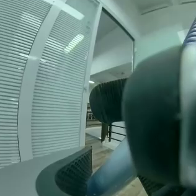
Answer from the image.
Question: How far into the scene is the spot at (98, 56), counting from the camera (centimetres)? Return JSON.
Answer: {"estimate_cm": 348}

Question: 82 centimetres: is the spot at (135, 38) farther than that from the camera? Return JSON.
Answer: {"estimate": true}

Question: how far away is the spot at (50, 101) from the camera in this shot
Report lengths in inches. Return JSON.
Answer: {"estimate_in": 29}

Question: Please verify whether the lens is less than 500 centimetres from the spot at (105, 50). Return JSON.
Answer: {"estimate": true}

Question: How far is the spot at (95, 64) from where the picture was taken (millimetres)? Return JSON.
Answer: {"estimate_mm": 3569}

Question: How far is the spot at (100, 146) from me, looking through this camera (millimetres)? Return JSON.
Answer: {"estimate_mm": 2459}

